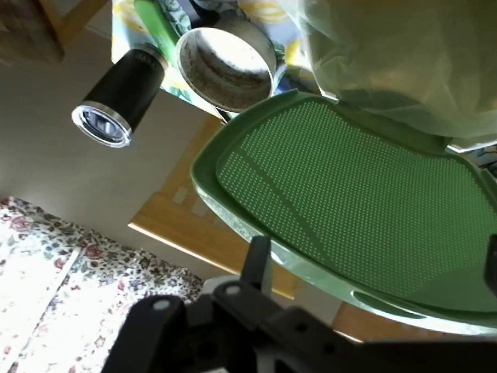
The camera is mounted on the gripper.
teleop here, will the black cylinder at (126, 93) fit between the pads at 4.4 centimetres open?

No.

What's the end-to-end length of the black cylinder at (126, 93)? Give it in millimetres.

Roughly 178 millimetres.

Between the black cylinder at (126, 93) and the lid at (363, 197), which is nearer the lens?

The lid.

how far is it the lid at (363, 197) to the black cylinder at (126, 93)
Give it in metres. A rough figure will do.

Roughly 0.49 metres.

